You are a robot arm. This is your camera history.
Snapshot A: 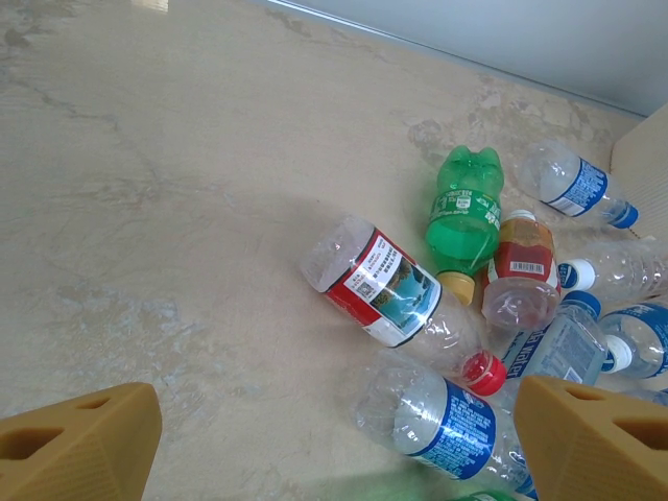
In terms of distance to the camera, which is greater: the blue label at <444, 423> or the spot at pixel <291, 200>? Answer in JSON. {"answer": "spot at pixel <291, 200>"}
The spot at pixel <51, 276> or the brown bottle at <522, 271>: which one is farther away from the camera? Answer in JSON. {"answer": "brown bottle at <522, 271>"}
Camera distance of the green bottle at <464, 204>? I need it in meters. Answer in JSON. {"answer_m": 0.343}
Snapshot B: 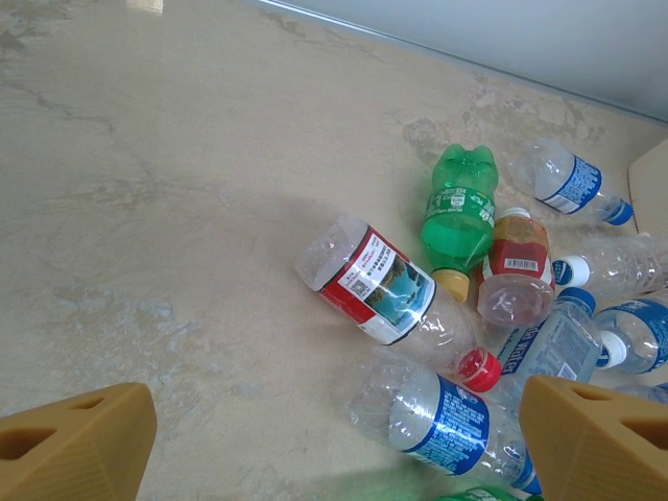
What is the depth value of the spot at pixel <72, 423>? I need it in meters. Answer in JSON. {"answer_m": 0.072}
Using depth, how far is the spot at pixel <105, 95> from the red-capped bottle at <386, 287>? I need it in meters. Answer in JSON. {"answer_m": 0.274}
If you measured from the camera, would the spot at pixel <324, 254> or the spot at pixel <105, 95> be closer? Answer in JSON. {"answer": "spot at pixel <324, 254>"}
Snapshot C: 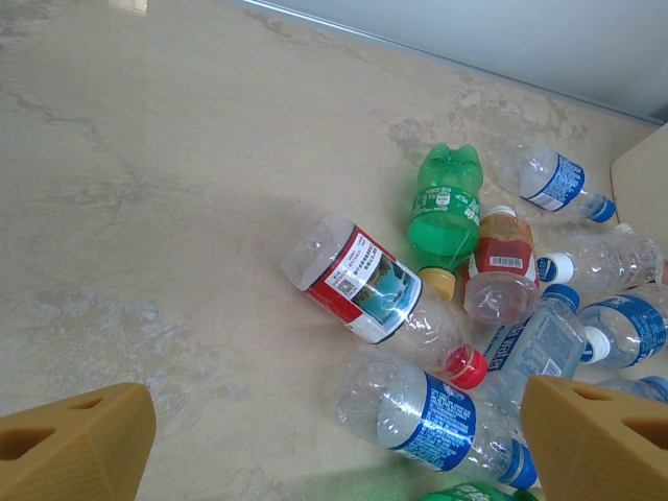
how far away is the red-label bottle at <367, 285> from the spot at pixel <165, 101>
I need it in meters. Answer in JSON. {"answer_m": 0.240}
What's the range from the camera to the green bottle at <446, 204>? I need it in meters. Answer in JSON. {"answer_m": 0.346}
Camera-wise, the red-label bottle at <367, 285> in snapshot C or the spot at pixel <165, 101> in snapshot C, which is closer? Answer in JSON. {"answer": "red-label bottle at <367, 285> in snapshot C"}
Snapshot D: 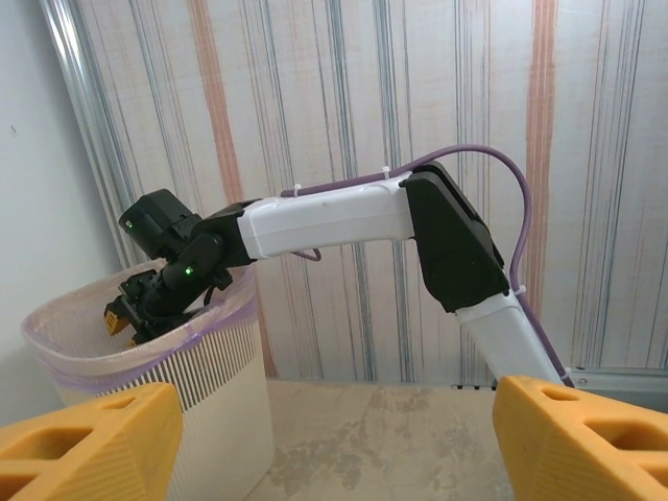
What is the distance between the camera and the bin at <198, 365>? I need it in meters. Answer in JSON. {"answer_m": 0.457}
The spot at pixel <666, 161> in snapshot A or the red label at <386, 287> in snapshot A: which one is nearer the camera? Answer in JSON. {"answer": "red label at <386, 287> in snapshot A"}
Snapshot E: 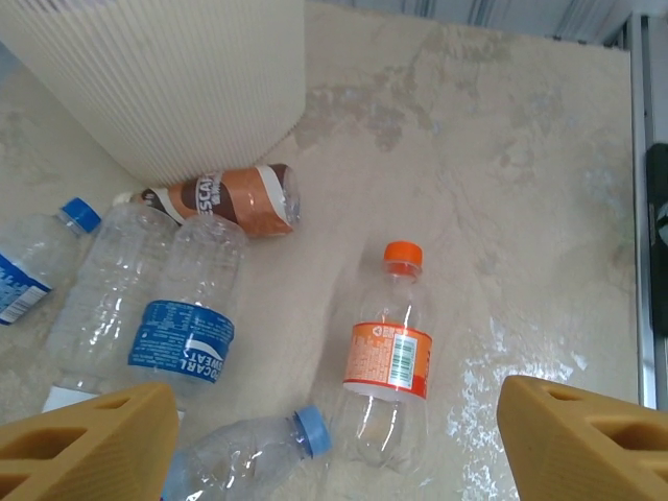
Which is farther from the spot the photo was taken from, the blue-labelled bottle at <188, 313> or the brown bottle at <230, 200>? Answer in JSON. {"answer": "brown bottle"}
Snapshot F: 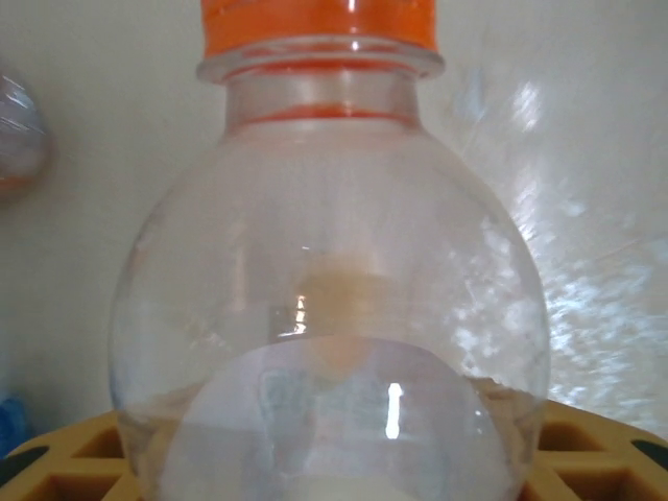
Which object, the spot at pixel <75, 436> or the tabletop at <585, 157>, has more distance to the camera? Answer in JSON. {"answer": "tabletop at <585, 157>"}
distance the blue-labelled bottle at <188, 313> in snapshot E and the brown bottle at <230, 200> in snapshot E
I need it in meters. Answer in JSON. {"answer_m": 0.097}
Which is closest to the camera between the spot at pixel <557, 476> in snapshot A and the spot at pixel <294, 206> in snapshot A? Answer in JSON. {"answer": "spot at pixel <557, 476> in snapshot A"}
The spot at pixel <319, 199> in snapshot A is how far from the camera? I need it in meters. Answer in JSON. {"answer_m": 0.359}
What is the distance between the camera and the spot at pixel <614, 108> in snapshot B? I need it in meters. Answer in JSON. {"answer_m": 0.700}
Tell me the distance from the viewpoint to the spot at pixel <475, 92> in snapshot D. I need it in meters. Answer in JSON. {"answer_m": 0.618}
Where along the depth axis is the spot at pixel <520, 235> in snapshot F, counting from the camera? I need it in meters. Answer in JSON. {"answer_m": 0.168}
